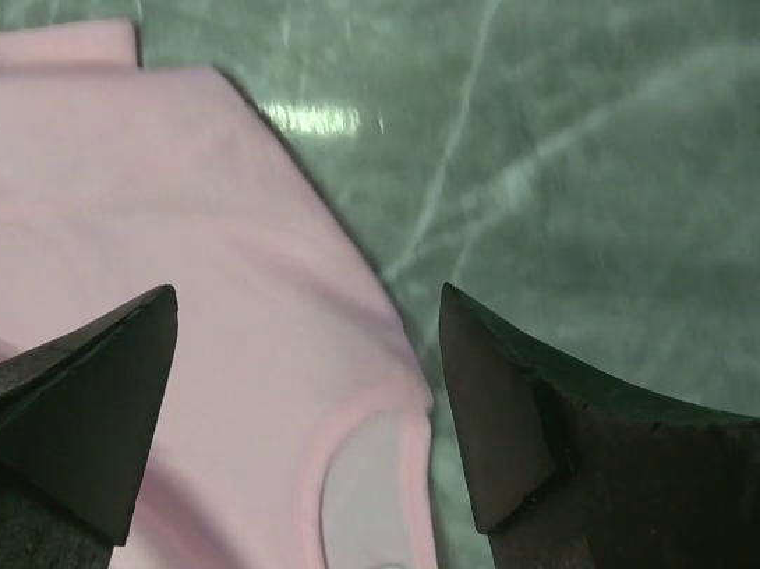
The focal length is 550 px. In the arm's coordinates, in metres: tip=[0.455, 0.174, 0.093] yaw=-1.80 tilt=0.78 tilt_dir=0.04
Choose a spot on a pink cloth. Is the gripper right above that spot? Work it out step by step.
Pink cloth: pixel (119, 221)
Where the gripper would land: (363, 253)
Gap right in the picture ≈ -0.112 m
Gap up in the picture ≈ 0.010 m
Picture right, in the arm's axes = (cos(yaw), sin(yaw)) = (cos(-1.80), sin(-1.80)) = (-0.227, -0.974)
Picture up, in the arm's axes = (-sin(yaw), cos(yaw)) = (0.974, -0.227)
Move = gap right × picture right + gap up × picture up = -0.112 × (-0.227, -0.974) + 0.010 × (0.974, -0.227) = (0.035, 0.107) m
Target = tip + move = (0.455, 0.174) + (0.035, 0.107) = (0.490, 0.281) m
Distance to move = √(0.035² + 0.107²) = 0.113 m
Lined up (within 0.02 m)? 0.113 ≥ 0.02, so no
